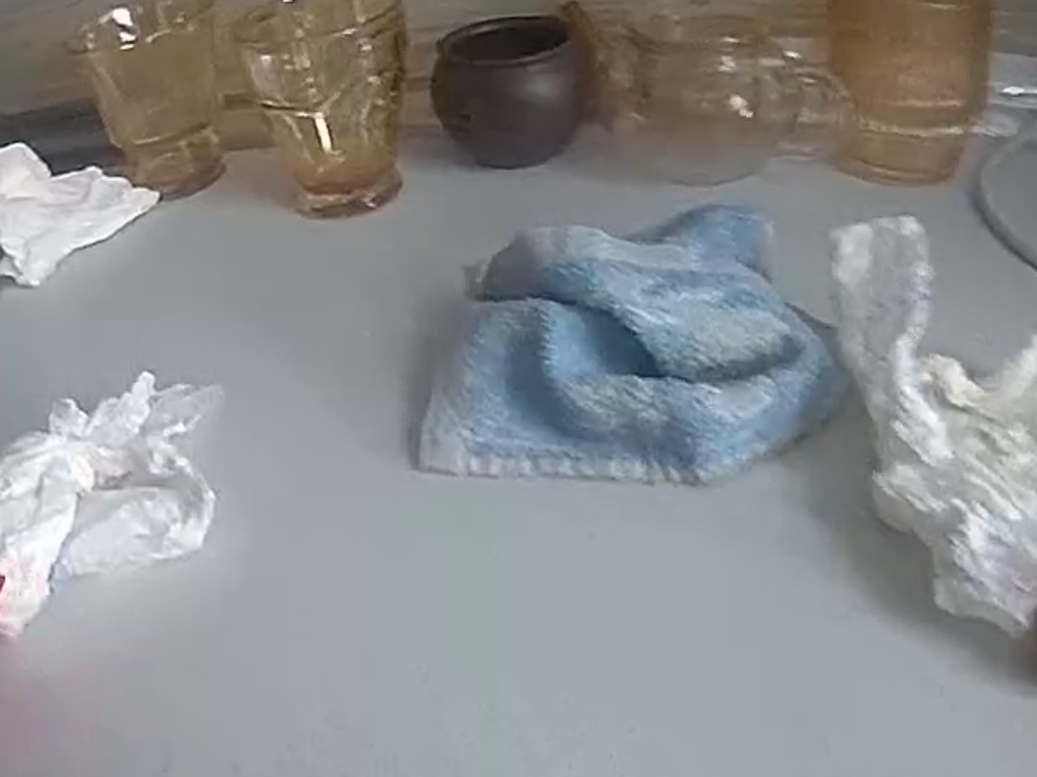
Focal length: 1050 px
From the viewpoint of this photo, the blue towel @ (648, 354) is 0.302 m away.
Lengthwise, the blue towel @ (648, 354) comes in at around 0.110 m.
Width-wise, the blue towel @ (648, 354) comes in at 0.074 m.
